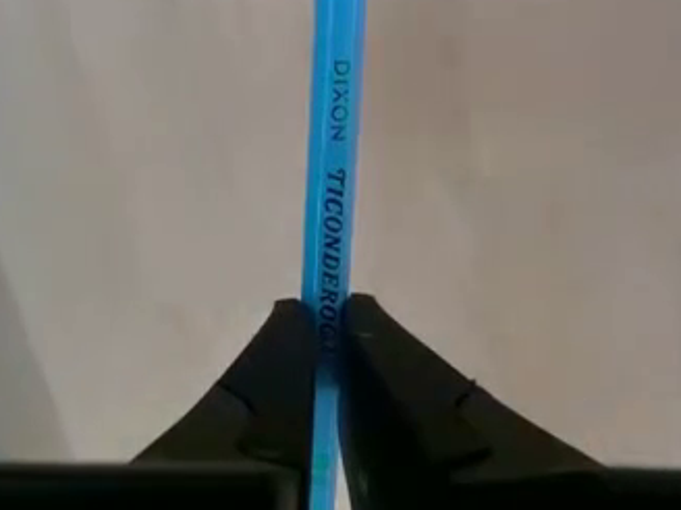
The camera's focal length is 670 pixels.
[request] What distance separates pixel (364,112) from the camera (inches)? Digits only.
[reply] 6
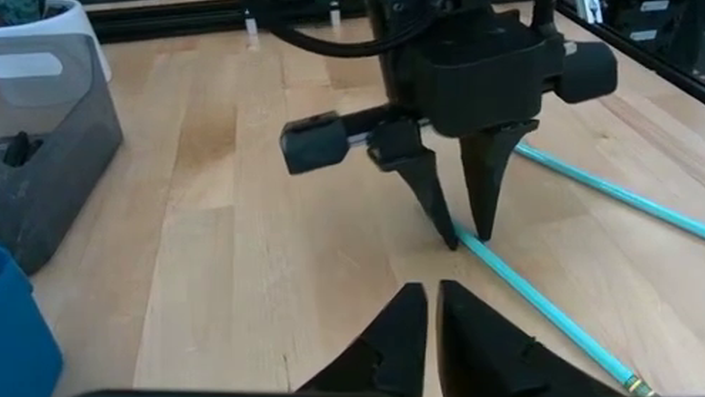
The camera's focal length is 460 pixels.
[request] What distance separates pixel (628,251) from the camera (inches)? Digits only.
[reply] 11
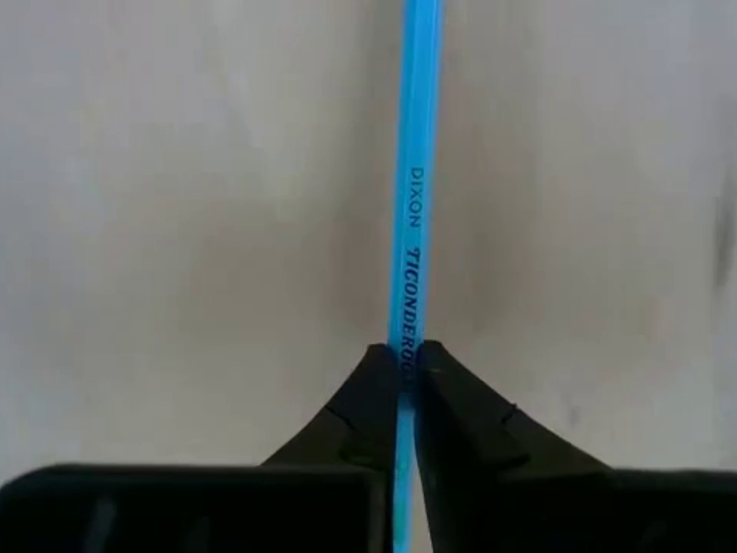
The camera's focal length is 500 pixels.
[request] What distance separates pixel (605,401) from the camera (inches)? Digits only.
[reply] 5
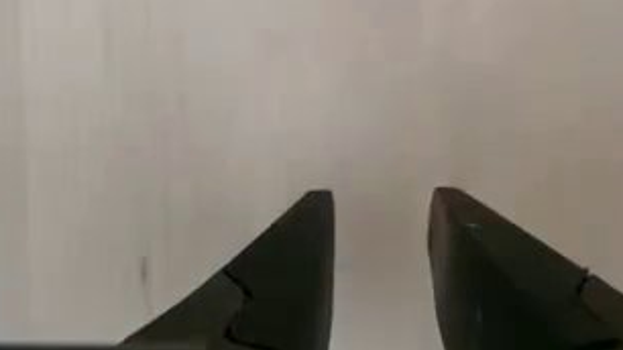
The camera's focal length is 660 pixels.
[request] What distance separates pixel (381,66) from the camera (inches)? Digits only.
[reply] 5
